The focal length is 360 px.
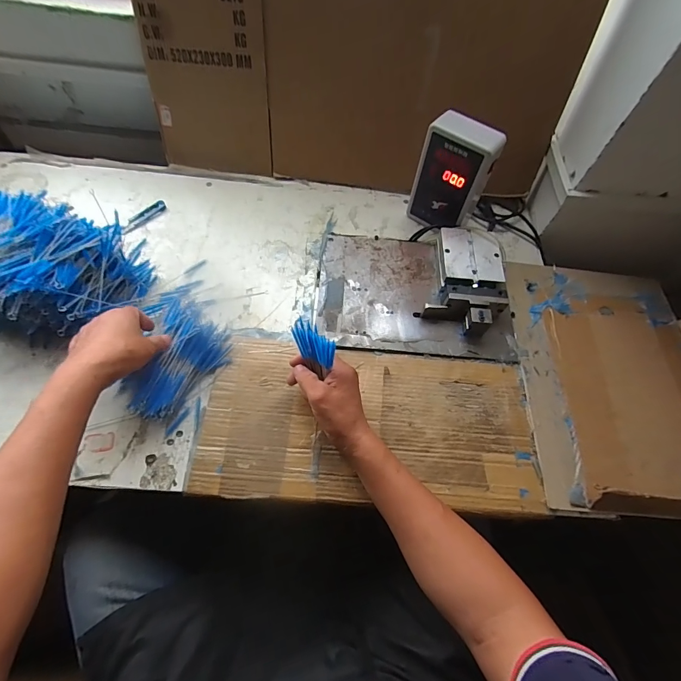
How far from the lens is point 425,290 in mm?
614

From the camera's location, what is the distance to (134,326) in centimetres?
42.5

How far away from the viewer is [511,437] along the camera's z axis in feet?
1.66

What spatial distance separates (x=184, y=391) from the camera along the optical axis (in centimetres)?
49.8

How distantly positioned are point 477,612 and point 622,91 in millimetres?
702

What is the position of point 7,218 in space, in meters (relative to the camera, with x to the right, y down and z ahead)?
(-0.452, -0.165, 0.493)

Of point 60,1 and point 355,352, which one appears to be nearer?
point 355,352

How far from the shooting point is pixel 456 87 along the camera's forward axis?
24.73 inches

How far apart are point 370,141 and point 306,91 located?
0.15 meters

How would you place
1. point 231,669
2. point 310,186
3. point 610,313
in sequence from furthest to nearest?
1. point 310,186
2. point 610,313
3. point 231,669

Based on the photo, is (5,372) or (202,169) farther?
(202,169)

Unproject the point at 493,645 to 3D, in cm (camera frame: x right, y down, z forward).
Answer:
(14.1, 28.2, 33.5)

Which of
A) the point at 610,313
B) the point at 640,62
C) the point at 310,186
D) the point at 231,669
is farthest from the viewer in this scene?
the point at 310,186

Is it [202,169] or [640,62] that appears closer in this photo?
[640,62]

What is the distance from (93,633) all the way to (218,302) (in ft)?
1.50

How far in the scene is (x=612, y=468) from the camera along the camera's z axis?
51.2 cm

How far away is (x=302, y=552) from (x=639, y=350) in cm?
61.8

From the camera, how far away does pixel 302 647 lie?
1.542 feet

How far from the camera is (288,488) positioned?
454 mm

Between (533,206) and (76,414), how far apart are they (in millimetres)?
827

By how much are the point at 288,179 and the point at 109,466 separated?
60.6 cm

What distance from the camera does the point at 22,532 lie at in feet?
0.84

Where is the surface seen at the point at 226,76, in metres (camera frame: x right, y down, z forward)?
(-0.208, -0.478, 0.660)
